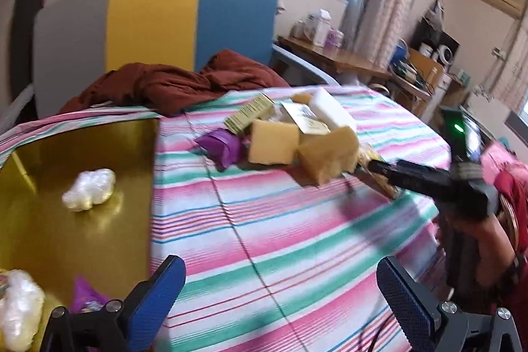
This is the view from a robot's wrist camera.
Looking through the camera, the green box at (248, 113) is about 0.305m away.
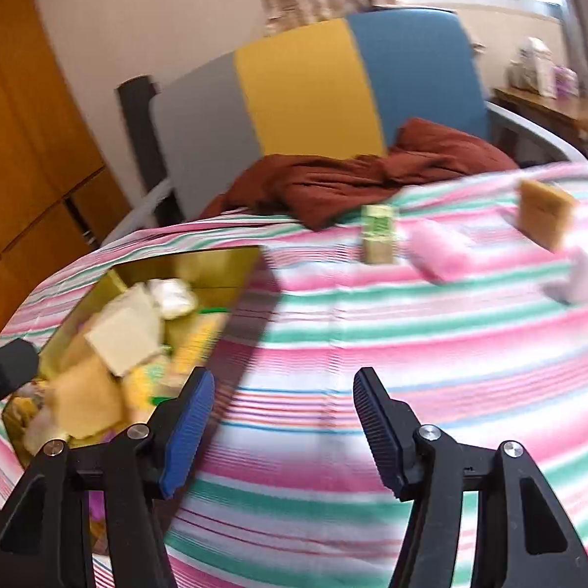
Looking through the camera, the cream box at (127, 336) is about 0.243m away.
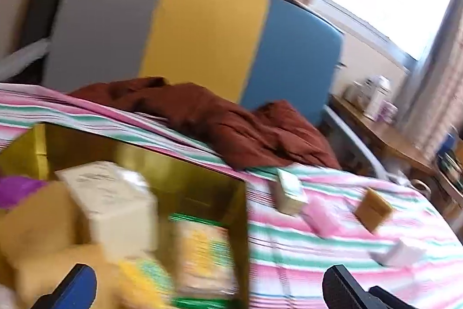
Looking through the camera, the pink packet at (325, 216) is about 0.367m away.
